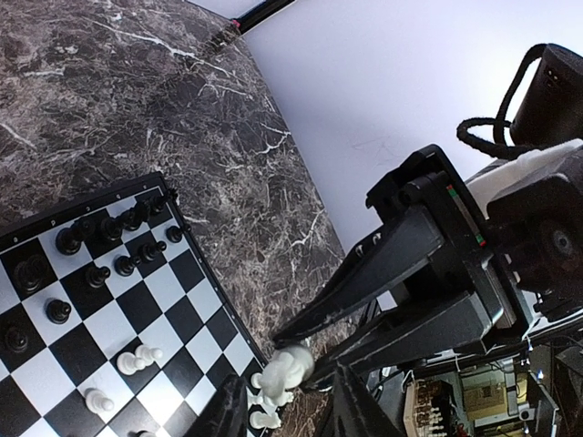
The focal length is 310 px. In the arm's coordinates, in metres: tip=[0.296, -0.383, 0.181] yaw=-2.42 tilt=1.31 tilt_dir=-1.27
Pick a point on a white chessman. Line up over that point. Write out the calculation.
White chessman: pixel (290, 366)
Spot straight below the gripper: (98, 384)
Gap right in the image ≈ 0.007 m
Gap up in the image ≈ 0.008 m
Image right, in the arm's axes = (cos(yaw), sin(yaw)) = (cos(-2.42), sin(-2.42)) = (-0.751, -0.661)
Image up, in the arm's axes = (-sin(yaw), cos(yaw)) = (0.661, -0.751)
Move = gap right × image right + gap up × image up = 0.007 × (-0.751, -0.661) + 0.008 × (0.661, -0.751) = (0.000, -0.011) m
Target = tip + move = (0.296, -0.383) + (0.000, -0.011) = (0.296, -0.394) m
Length of the move = √(0.000² + (-0.011)²) = 0.011 m
Lined up before moving (within 0.02 m)? 0.011 < 0.02, so yes
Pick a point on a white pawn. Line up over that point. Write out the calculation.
White pawn: pixel (128, 363)
Spot straight below the gripper: (98, 384)
Gap right in the image ≈ 0.016 m
Gap up in the image ≈ 0.019 m
Image right, in the arm's axes = (cos(yaw), sin(yaw)) = (cos(-2.42), sin(-2.42)) = (-0.751, -0.661)
Image up, in the arm's axes = (-sin(yaw), cos(yaw)) = (0.661, -0.751)
Move = gap right × image right + gap up × image up = 0.016 × (-0.751, -0.661) + 0.019 × (0.661, -0.751) = (0.001, -0.025) m
Target = tip + move = (0.296, -0.383) + (0.001, -0.025) = (0.297, -0.408) m
Length of the move = √(0.001² + (-0.025)²) = 0.025 m
Lined up before moving (within 0.02 m)? 0.025 ≥ 0.02, so no
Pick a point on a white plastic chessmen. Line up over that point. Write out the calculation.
White plastic chessmen: pixel (148, 354)
Spot straight below the gripper: (98, 384)
Gap right in the image ≈ 0.026 m
Gap up in the image ≈ 0.028 m
Image right, in the arm's axes = (cos(yaw), sin(yaw)) = (cos(-2.42), sin(-2.42)) = (-0.751, -0.661)
Image up, in the arm's axes = (-sin(yaw), cos(yaw)) = (0.661, -0.751)
Move = gap right × image right + gap up × image up = 0.026 × (-0.751, -0.661) + 0.028 × (0.661, -0.751) = (-0.001, -0.038) m
Target = tip + move = (0.296, -0.383) + (-0.001, -0.038) = (0.295, -0.421) m
Length of the move = √((-0.001)² + (-0.038)²) = 0.038 m
Lined up before moving (within 0.02 m)? 0.038 ≥ 0.02, so no
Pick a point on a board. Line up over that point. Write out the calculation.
Board: pixel (170, 305)
Spot straight below the gripper: (98, 384)
Gap right in the image ≈ 0.048 m
Gap up in the image ≈ 0.077 m
Image right, in the arm's axes = (cos(yaw), sin(yaw)) = (cos(-2.42), sin(-2.42)) = (-0.751, -0.661)
Image up, in the arm's axes = (-sin(yaw), cos(yaw)) = (0.661, -0.751)
Move = gap right × image right + gap up × image up = 0.048 × (-0.751, -0.661) + 0.077 × (0.661, -0.751) = (0.015, -0.090) m
Target = tip + move = (0.296, -0.383) + (0.015, -0.090) = (0.311, -0.473) m
Length of the move = √(0.015² + (-0.090)²) = 0.091 m
Lined up before moving (within 0.02 m)? 0.091 ≥ 0.02, so no
